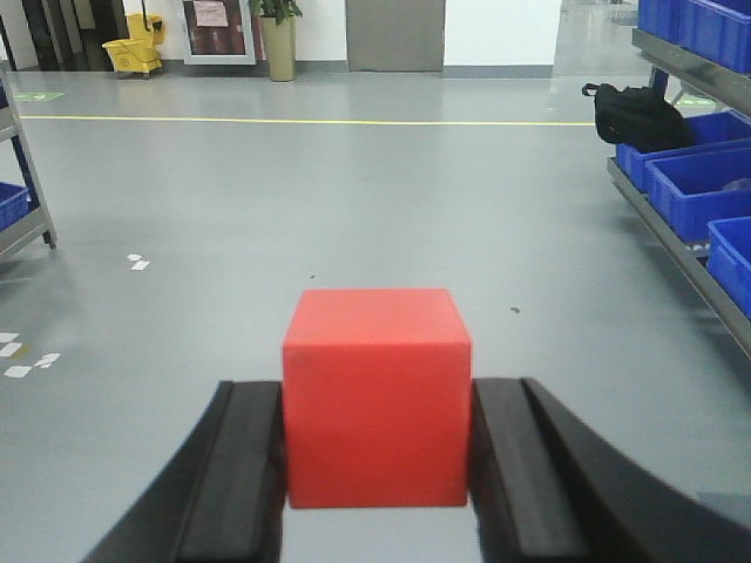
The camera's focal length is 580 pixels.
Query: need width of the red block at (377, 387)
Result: 3.4 centimeters
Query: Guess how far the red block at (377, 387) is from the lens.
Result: 10.5 centimeters
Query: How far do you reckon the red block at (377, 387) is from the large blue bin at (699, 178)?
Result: 227.0 centimeters
